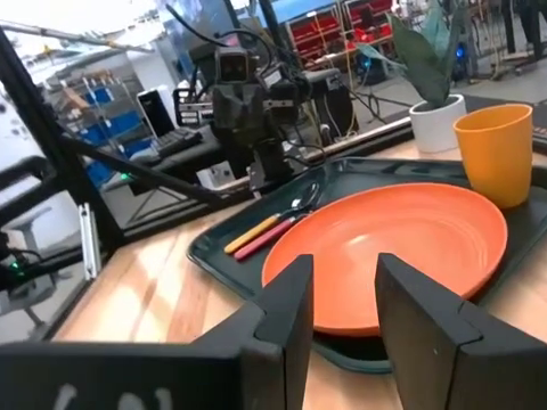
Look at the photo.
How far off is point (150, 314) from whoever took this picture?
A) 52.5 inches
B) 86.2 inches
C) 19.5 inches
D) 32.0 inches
C
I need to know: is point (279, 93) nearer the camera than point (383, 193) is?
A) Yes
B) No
B
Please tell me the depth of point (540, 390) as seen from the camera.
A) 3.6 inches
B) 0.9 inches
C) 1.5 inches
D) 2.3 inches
C
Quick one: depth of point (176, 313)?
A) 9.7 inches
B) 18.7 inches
B
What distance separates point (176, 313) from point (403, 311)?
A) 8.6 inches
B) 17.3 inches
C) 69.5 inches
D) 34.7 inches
B
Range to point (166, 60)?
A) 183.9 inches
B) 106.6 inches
A
